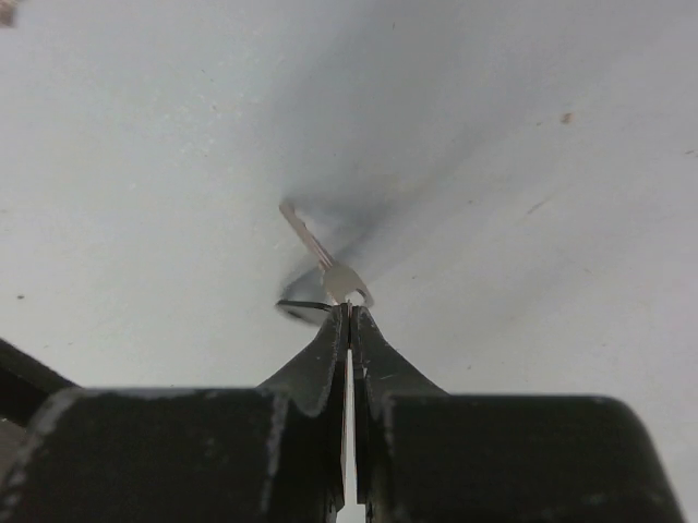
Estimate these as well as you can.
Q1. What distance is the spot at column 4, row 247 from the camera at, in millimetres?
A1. Somewhere near 171 millimetres.

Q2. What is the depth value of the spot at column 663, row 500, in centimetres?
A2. It's roughly 2.9 centimetres from the lens.

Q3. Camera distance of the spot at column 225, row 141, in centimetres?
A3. Approximately 15.6 centimetres.

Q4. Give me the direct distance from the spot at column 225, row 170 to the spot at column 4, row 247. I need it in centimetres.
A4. Straight line: 9.7 centimetres.

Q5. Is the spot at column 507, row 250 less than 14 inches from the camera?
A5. yes

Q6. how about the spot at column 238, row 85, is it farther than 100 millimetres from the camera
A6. yes

